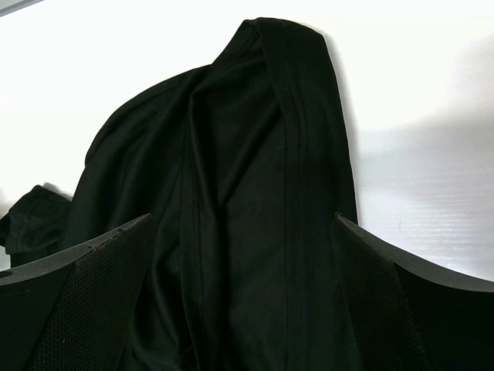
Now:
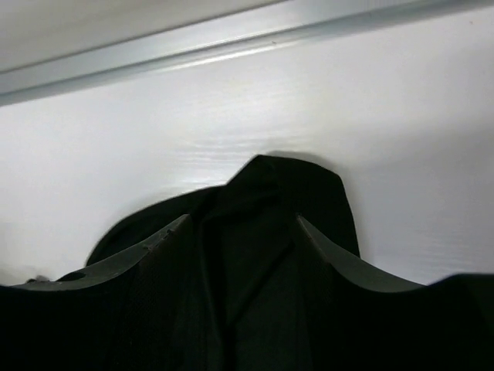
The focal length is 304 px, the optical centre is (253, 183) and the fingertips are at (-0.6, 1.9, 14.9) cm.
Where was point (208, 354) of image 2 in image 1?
[202, 231]
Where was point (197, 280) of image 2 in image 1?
[189, 160]
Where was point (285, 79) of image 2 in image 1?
out of view
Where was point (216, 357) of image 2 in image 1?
[210, 234]
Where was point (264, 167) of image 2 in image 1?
[252, 34]
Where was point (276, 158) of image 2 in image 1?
[263, 23]
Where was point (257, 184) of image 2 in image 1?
[244, 52]
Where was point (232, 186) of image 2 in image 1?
[219, 59]
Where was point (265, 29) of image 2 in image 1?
out of view
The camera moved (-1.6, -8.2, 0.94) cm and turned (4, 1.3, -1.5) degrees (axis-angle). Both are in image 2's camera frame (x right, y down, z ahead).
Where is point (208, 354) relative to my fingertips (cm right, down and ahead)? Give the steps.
In image 1: (202, 231)
Lens distortion: small
Without the rotation = (202, 231) rotated by (-4, -1.3, 1.5) degrees = (193, 252)
Parallax in y = 252 − 354 = -102 px
Pixels from centre = 252 − 183 = 69 px
Depth = (focal length × move down − pixels from centre × move ahead) ÷ parallax = (304 × (-8.2) − 69 × 0.94) ÷ (-102) = (-2492.8 − 64.86) ÷ (-102) = -2557.66 ÷ (-102) = 25.1 cm
Right of the camera ≈ -3.8 cm
Down from the camera ≈ 14.3 cm
Offset = (right, down, depth) − fingertips = (-3.8, 14.3, 25.1) − (-0.6, 1.9, 14.9) = (-3.2, 12.4, 10.2) cm
Between the fingers? no
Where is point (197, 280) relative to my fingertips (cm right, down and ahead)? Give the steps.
In image 1: (189, 160)
Lens distortion: small
Without the rotation = (189, 160) rotated by (-4, -1.3, 1.5) degrees = (182, 179)
Parallax in y = 179 − 280 = -101 px
Pixels from centre = 179 − 183 = -4 px
Depth = (focal length × move down − pixels from centre × move ahead) ÷ parallax = (304 × (-8.2) − (-4) × 0.94) ÷ (-101) = (-2492.8 − (-3.76)) ÷ (-101) = -2489.04 ÷ (-101) = 24.6 cm
Right of the camera = (x − centre x) × depth ÷ focal length = (197 − 253) × 24.6 ÷ 304 = -4.5 cm
Down from the camera = (y − centre y) × depth ÷ focal length = (280 − 183) × 24.6 ÷ 304 = 7.8 cm
Offset = (right, down, depth) − fingertips = (-4.5, 7.8, 24.6) − (-0.6, 1.9, 14.9) = (-3.9, 5.9, 9.7) cm
Between the fingers? no
